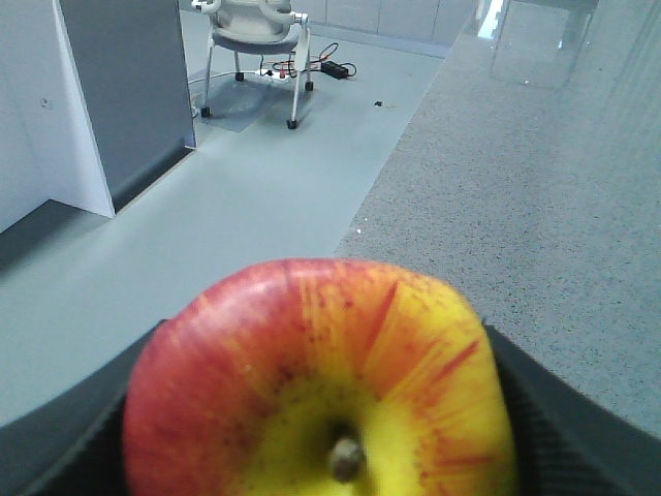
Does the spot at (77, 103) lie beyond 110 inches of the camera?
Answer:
No.
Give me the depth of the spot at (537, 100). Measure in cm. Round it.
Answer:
I'd say 116 centimetres.
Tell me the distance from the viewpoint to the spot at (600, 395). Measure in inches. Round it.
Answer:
Close to 22 inches.
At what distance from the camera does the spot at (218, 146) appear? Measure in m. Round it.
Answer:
2.58 metres from the camera.
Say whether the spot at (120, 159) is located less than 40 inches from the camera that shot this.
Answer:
No.
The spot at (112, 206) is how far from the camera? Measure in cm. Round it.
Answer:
The camera is 207 centimetres from the spot at (112, 206).
